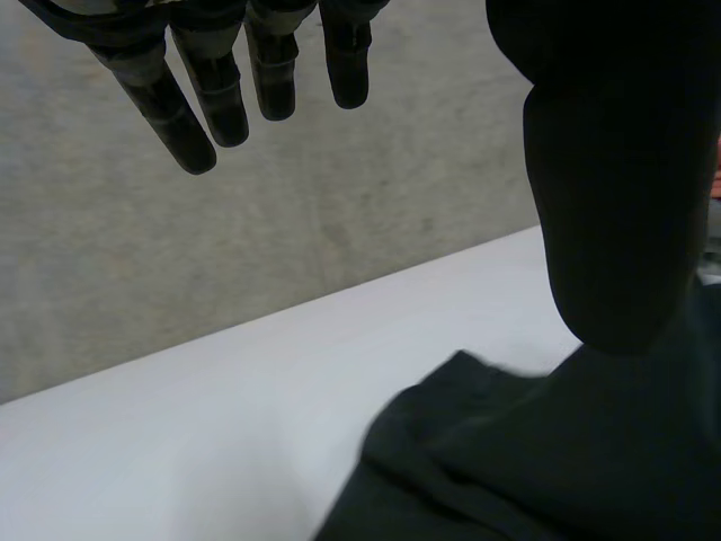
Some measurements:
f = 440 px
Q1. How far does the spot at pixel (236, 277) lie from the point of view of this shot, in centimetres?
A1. 72.2 cm.

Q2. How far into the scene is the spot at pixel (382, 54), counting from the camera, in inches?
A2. 28.1 in.

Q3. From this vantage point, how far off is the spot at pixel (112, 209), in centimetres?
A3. 62.9 cm.

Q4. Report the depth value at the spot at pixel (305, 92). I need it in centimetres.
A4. 68.5 cm.

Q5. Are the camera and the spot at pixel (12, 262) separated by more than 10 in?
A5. Yes.

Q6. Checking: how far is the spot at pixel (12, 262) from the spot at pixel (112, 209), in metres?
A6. 0.146 m.

